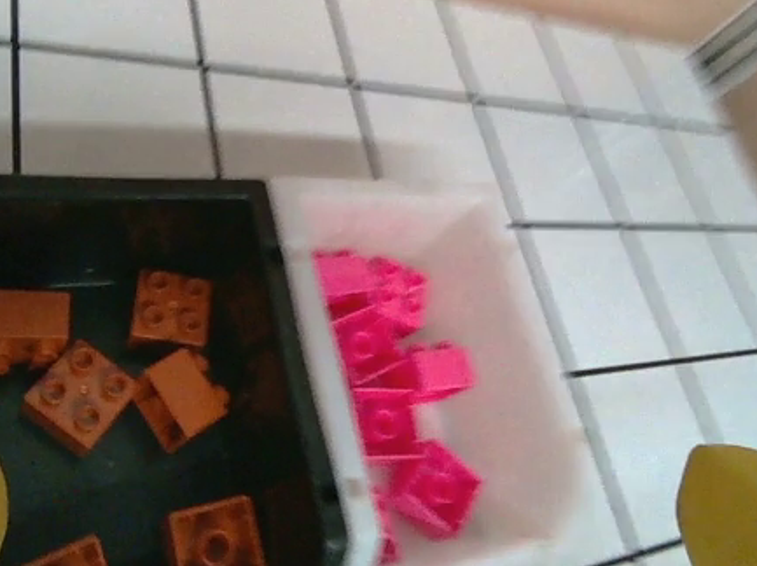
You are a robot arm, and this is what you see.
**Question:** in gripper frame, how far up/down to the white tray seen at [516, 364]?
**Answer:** 12.4 cm down.

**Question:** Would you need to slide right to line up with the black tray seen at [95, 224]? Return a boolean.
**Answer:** False

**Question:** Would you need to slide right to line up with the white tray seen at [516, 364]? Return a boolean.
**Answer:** True

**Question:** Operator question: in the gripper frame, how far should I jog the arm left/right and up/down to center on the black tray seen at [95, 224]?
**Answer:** 9.1 cm to the left; 4.3 cm down.

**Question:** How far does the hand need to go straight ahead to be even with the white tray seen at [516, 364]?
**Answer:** 18.6 cm.

